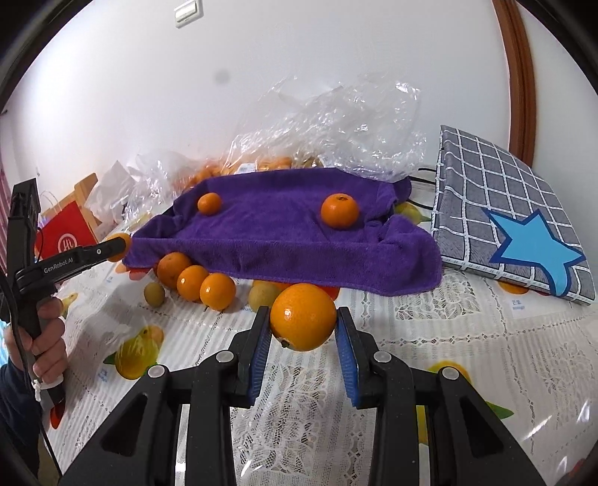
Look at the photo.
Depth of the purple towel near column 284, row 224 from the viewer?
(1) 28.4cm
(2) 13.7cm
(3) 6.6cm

1

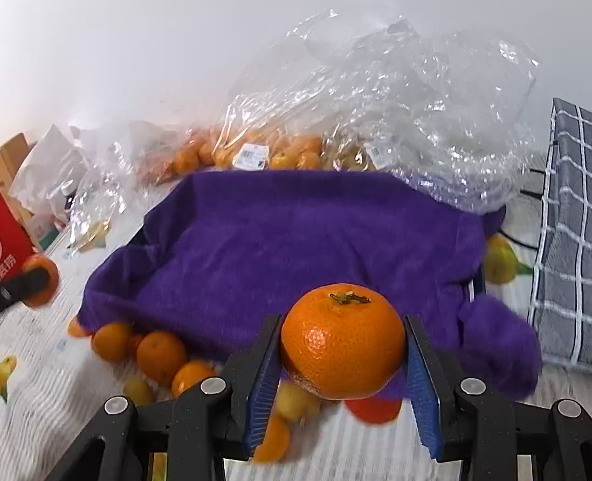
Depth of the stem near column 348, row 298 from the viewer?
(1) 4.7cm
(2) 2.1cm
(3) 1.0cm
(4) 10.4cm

4

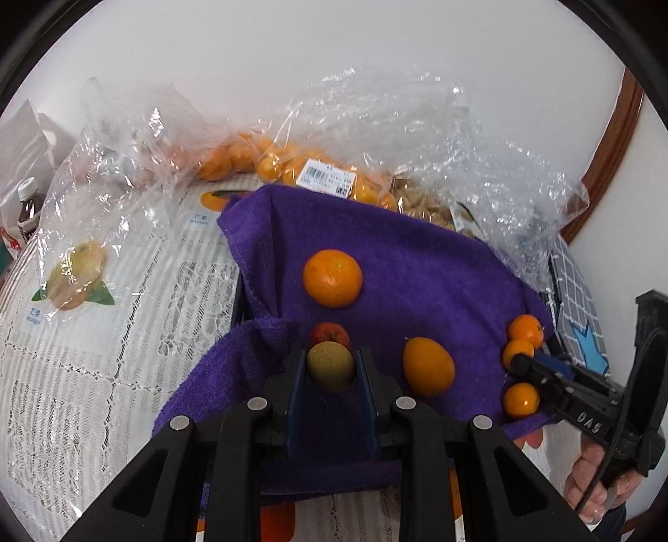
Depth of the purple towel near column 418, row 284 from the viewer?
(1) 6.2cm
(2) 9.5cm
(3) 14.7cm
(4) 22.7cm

4

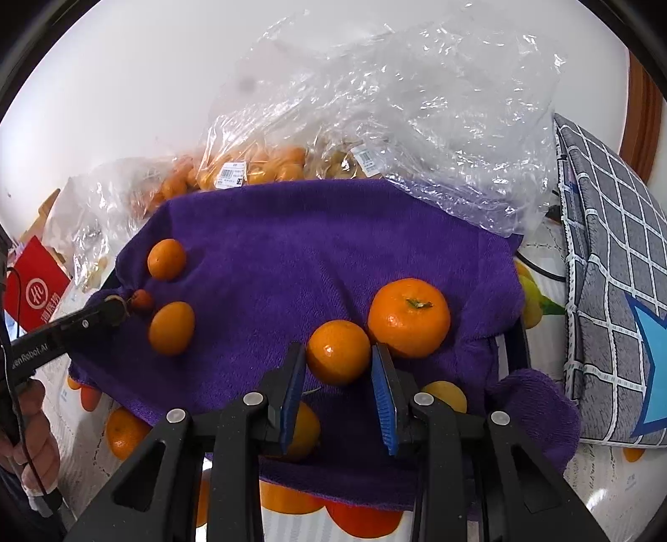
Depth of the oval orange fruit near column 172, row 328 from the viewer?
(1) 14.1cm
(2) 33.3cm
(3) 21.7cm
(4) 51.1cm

1

